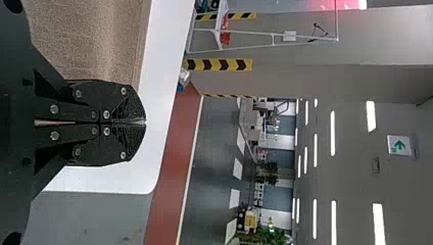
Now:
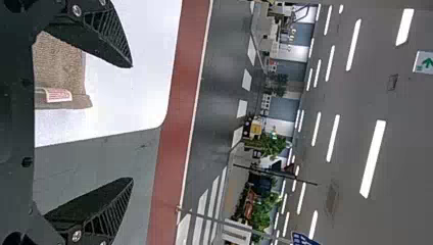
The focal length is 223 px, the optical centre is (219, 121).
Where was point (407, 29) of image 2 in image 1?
[374, 118]
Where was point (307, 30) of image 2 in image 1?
[290, 121]
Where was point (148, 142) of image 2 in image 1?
[132, 235]
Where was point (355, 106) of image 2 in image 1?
[348, 191]
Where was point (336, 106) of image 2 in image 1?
[331, 192]
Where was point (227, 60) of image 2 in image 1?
[217, 149]
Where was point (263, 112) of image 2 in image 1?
[257, 202]
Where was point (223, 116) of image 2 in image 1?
[214, 208]
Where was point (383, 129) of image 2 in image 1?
[381, 213]
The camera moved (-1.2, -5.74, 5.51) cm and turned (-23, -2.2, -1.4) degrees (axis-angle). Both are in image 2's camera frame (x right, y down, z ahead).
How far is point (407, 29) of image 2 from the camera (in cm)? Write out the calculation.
In image 1: (374, 118)
Lens distortion: small
With the camera's turn undone = (374, 118) rotated by (23, 2.2, 1.4) degrees = (403, 26)
Shift in x = 403 - 407 = -4 px, too small to triangulate
Depth by eye: about 318.9 cm
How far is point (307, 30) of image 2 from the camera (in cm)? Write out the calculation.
In image 1: (290, 121)
Lens distortion: small
With the camera's turn undone = (290, 121) rotated by (23, 2.2, 1.4) degrees = (307, 28)
Shift in y = 28 - 30 = -2 px, too small to triangulate
Depth by eye: about 1278.7 cm
